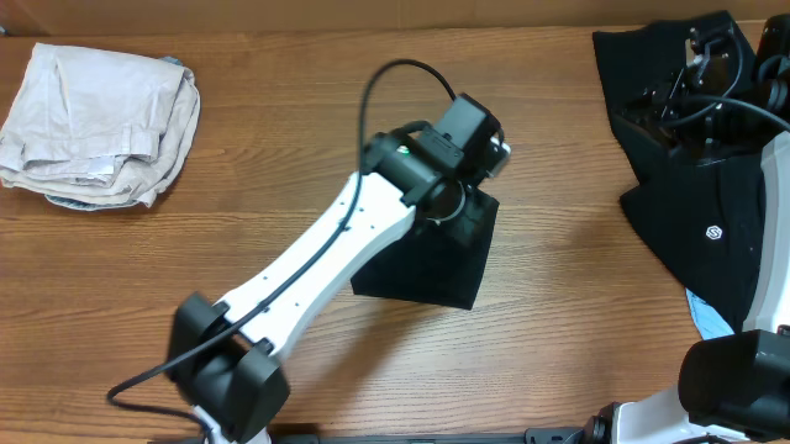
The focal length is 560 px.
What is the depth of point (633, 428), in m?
0.64
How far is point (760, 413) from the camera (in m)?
0.46
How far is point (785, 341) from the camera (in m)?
0.41
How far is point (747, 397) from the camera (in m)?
0.44
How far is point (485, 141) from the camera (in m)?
0.58
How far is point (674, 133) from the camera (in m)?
0.62
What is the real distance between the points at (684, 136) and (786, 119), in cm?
15.2
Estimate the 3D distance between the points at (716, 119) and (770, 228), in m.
0.16
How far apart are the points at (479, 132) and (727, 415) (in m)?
0.33
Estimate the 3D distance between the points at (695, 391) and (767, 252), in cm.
13.2
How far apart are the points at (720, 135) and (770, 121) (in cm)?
9.1
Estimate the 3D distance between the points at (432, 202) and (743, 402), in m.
0.30
